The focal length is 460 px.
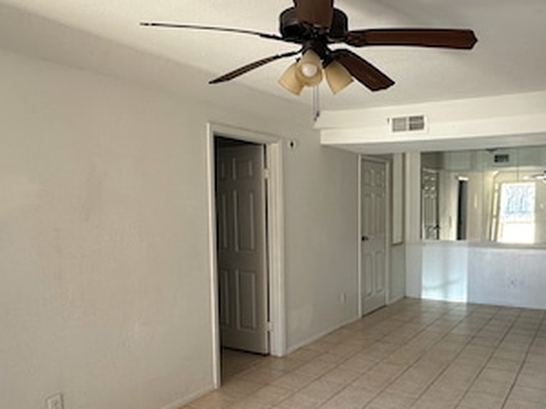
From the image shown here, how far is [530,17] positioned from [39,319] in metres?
2.85

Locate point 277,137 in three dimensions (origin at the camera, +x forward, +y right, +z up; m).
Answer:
(4.05, 0.09, 0.55)

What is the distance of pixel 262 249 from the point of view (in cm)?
421

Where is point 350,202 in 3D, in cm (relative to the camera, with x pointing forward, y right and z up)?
(503, 91, 0)

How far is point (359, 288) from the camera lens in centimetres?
529

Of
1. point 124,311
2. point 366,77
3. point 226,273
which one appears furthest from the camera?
point 226,273

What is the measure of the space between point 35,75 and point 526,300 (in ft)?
18.4

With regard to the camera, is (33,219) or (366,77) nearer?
(366,77)

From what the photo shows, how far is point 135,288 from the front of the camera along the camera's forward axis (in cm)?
307

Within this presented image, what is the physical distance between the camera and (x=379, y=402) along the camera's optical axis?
120 inches

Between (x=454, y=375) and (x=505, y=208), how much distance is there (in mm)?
3213

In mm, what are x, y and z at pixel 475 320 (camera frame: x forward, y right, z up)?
(4962, 2437, -1397)

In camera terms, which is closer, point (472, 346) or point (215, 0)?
point (215, 0)

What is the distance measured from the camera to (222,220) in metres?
4.54

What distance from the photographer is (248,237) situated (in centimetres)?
433

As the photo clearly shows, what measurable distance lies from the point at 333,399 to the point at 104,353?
153 cm

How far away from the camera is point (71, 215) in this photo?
2.77 meters

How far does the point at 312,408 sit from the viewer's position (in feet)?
10.0

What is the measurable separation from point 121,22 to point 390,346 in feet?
11.3

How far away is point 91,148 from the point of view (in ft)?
9.41

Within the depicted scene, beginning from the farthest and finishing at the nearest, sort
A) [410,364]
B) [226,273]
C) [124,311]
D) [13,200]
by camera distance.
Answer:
[226,273] > [410,364] > [124,311] > [13,200]

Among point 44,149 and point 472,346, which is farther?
point 472,346

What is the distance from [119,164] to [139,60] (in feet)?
2.02
